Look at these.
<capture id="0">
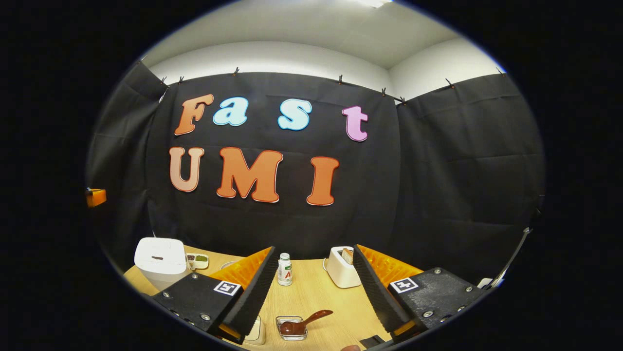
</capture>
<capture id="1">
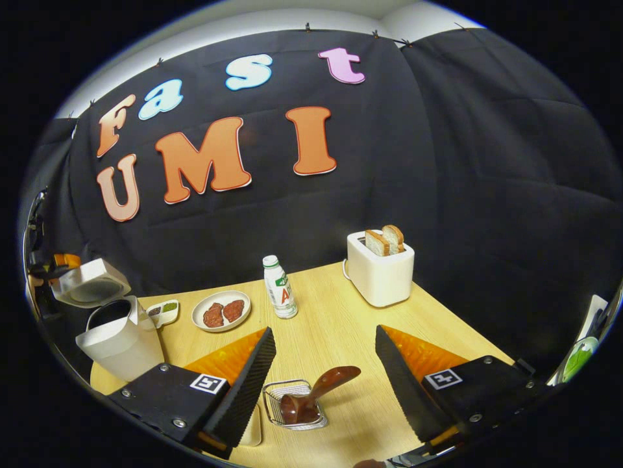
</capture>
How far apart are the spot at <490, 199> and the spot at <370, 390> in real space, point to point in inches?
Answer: I'd say 31.3 inches.
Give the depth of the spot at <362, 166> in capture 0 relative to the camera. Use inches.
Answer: Roughly 38.1 inches.
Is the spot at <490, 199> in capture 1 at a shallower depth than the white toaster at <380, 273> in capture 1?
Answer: no
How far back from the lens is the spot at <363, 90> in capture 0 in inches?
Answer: Estimated at 40.2 inches.
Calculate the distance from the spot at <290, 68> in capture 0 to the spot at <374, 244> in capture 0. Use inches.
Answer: It's about 66.5 inches.
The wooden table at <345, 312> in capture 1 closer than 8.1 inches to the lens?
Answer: no
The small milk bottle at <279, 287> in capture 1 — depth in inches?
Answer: Close to 18.4 inches.
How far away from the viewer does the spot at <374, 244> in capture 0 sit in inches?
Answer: Roughly 37.3 inches from the viewpoint.
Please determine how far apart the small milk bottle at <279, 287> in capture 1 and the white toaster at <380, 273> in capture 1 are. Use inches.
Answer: My estimate is 9.2 inches.
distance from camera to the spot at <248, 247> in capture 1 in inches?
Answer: It's about 30.3 inches away.
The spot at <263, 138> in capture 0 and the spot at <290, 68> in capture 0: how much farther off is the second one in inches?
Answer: Estimated 6.4 inches.
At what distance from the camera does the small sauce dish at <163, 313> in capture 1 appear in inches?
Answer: Depth: 21.6 inches.
